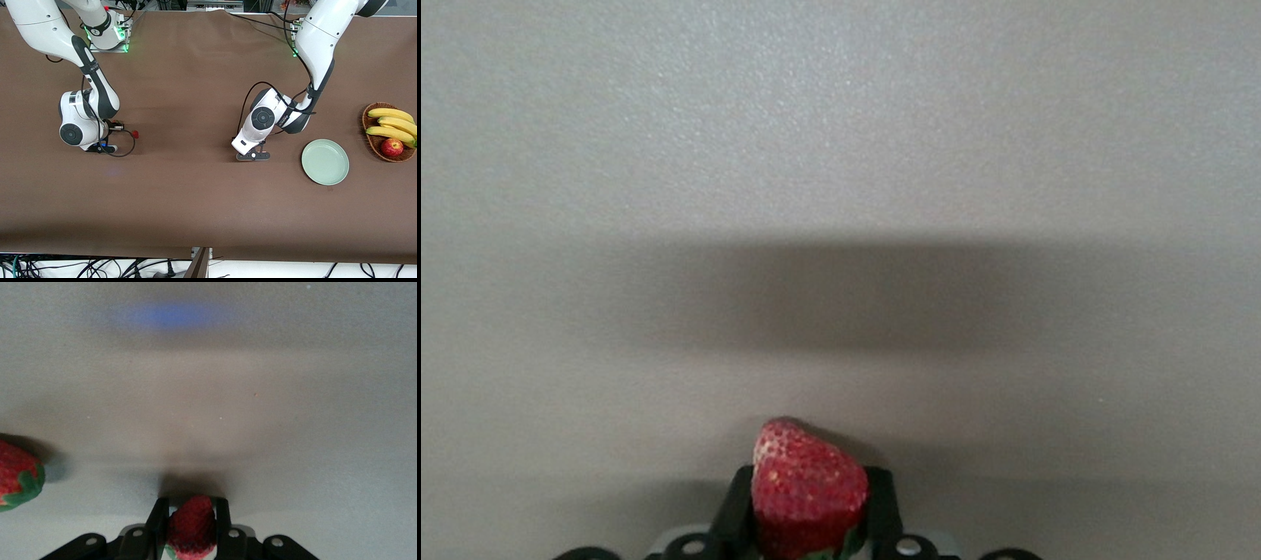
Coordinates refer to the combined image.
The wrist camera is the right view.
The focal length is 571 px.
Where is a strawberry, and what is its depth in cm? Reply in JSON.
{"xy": [808, 495], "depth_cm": 13.2}
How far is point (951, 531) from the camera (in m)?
0.155
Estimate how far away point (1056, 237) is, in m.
0.142
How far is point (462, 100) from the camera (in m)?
0.135
